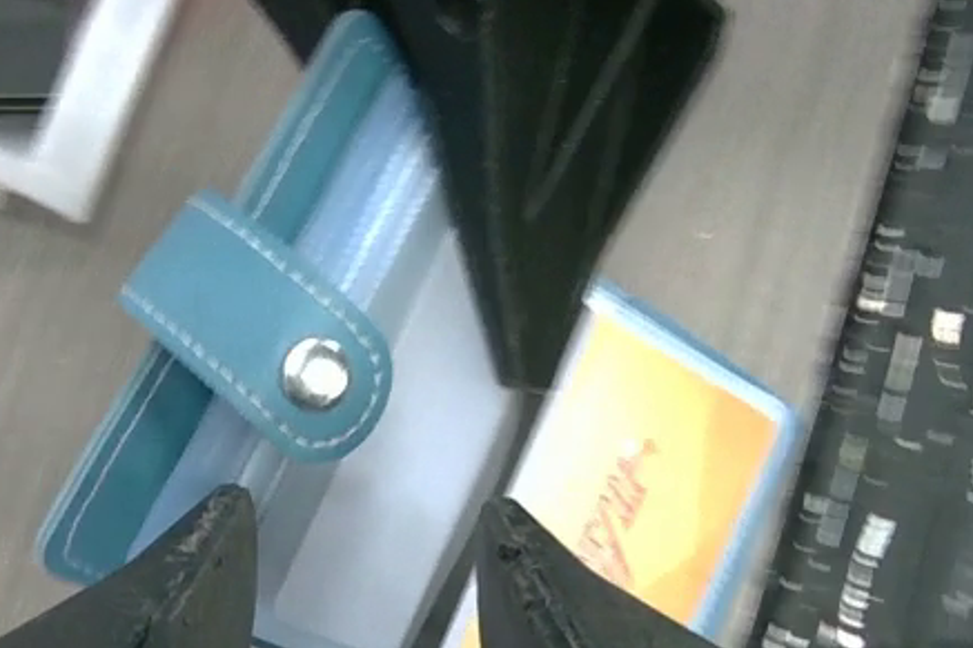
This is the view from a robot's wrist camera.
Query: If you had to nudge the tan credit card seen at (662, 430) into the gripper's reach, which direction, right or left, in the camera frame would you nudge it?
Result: left
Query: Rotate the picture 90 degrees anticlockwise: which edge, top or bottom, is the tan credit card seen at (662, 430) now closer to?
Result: top
